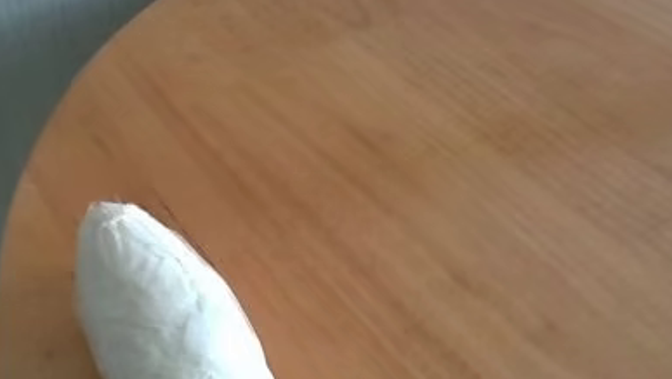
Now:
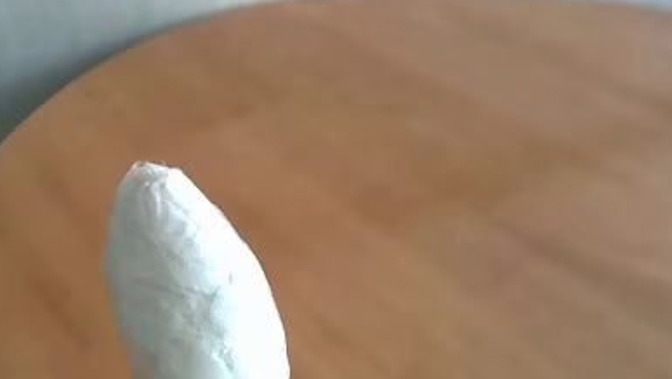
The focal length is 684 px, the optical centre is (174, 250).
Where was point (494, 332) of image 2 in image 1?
[646, 287]
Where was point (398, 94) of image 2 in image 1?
[540, 15]
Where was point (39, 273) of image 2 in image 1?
[139, 189]
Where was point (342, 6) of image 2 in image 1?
out of view
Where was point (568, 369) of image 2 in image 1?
out of view
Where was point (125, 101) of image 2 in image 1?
[233, 11]
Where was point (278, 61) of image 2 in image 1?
out of view
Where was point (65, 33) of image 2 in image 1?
out of view
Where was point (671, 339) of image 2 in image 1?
out of view
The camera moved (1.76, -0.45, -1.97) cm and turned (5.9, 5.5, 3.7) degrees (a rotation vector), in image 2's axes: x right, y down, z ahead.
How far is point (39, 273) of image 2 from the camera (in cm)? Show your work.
Same point in image 1: (139, 189)
Lens distortion: small
Without the rotation = (139, 189) rotated by (-5.9, -5.5, -3.7) degrees = (71, 264)
Shift in x = 71 - 39 = 32 px
Pixels from centre = 71 - 174 = -103 px
Depth = (focal length × move right - pixels from centre × move ahead) / shift = (684 × 1.76 - (-103) × (-1.97)) / 32 = (1203.84 - 202.91) / 32 = 1000.93 / 32 = 31.3 cm
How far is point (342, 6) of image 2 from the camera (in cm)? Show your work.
Same point in image 1: out of view, so can't triangulate
Depth ≈ 49.1 cm
